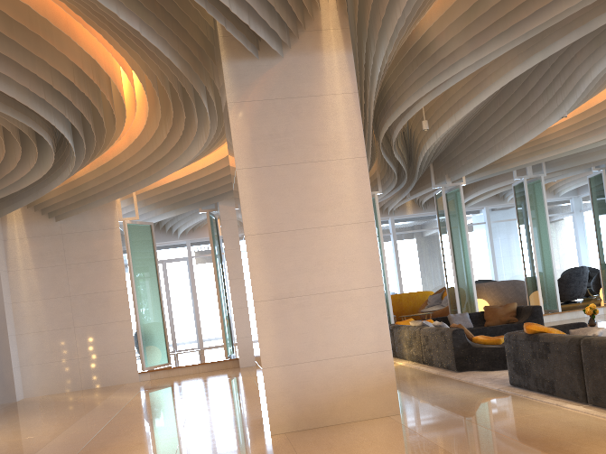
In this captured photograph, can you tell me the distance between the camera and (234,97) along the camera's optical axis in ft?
25.2

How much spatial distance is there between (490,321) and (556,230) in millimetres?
12679

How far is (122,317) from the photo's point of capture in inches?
669

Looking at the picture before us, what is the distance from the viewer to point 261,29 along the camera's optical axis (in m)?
7.14

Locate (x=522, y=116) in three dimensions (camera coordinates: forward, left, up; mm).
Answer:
(13236, -3649, 1835)

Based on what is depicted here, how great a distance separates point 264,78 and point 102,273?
10.3m

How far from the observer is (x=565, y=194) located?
25.6 m

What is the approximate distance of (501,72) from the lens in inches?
380

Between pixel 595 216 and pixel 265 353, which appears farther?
pixel 595 216

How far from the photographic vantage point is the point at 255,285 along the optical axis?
7.51 m

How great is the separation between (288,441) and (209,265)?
1797cm

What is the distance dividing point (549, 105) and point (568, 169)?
760 centimetres

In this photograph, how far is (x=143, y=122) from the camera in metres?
11.6

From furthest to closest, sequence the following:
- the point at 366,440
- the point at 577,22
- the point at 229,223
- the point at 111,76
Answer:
the point at 229,223
the point at 111,76
the point at 577,22
the point at 366,440

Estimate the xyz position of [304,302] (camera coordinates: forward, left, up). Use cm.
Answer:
(754, -2, -72)

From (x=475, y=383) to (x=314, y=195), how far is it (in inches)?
122

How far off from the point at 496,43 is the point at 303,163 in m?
2.40

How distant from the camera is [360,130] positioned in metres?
7.78

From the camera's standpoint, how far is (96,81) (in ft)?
29.7

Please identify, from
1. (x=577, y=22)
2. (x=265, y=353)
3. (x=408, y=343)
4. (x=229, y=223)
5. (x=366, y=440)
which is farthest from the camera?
(x=229, y=223)

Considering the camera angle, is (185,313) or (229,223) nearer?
(229,223)

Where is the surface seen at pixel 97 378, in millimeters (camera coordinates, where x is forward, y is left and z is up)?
(16803, 4224, -3147)

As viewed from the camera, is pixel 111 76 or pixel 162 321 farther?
pixel 162 321
